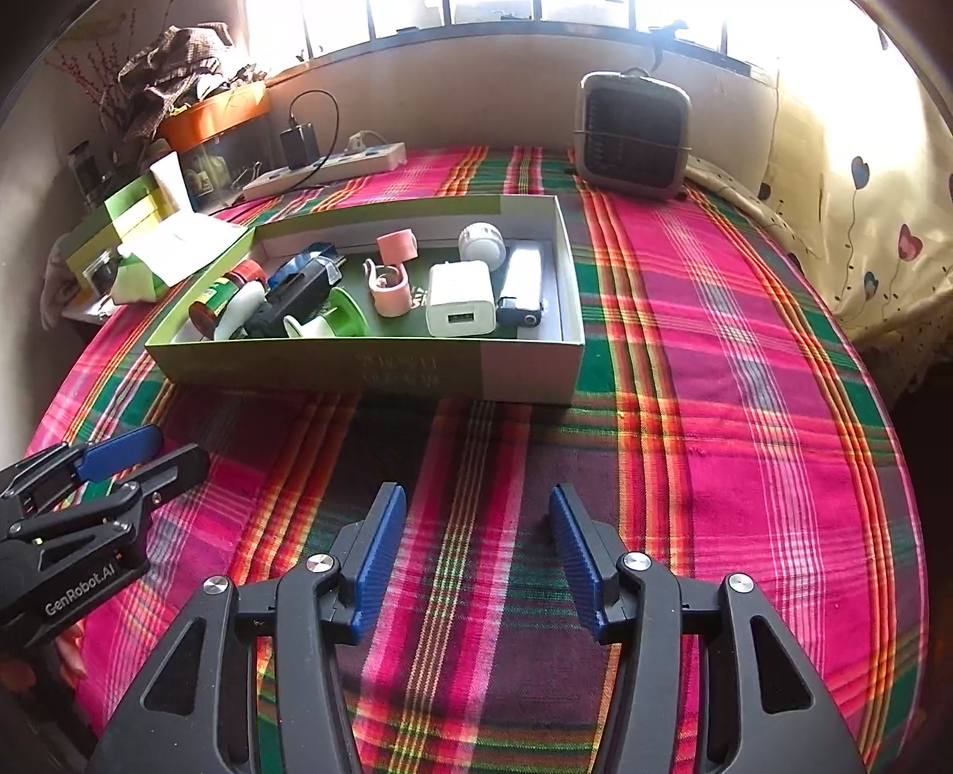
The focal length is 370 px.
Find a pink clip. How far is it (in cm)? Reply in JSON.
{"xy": [388, 286], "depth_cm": 19.8}
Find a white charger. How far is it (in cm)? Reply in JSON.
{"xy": [461, 305], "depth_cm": 16.7}
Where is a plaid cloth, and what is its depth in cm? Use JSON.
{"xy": [726, 428], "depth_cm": 13.8}
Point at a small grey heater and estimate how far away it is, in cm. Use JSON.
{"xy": [630, 119], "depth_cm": 25.0}
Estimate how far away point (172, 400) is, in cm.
17.4
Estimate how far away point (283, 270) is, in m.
0.22
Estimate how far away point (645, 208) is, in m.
0.29
